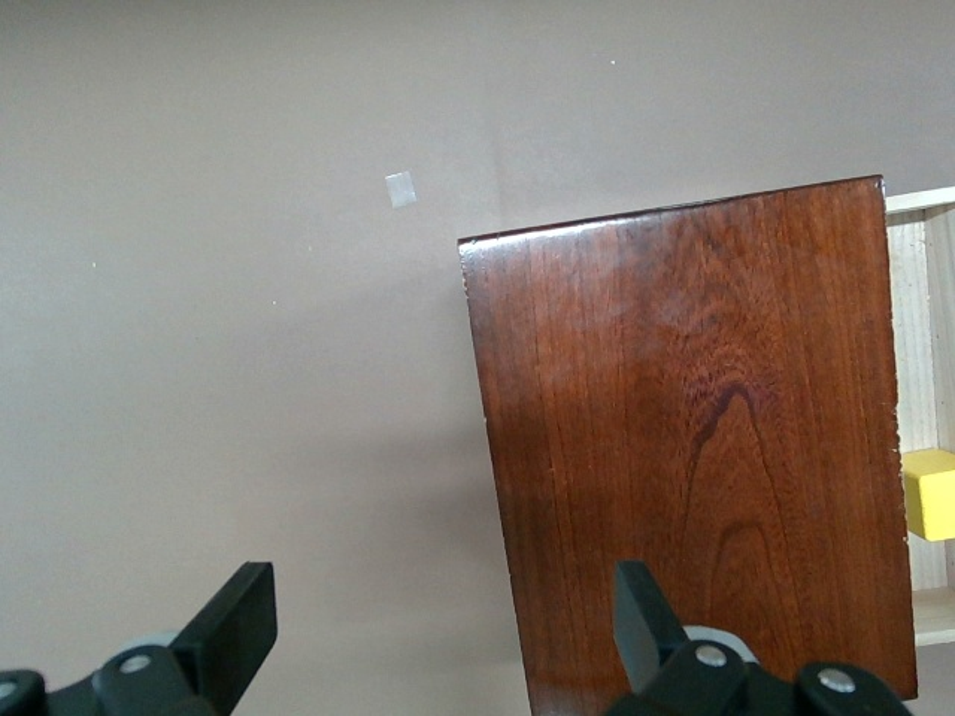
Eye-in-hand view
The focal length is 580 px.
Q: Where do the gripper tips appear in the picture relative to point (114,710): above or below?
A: In the picture, the gripper tips are above point (114,710).
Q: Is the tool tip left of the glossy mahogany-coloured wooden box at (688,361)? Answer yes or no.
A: Yes.
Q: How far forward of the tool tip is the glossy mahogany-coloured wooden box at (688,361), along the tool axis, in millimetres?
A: Something like 196 millimetres.
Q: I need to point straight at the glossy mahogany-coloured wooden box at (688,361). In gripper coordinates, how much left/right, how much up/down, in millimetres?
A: It's 137 millimetres right and 47 millimetres up.
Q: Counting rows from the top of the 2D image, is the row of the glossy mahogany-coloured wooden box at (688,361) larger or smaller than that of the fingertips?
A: The row number is smaller for the glossy mahogany-coloured wooden box at (688,361).
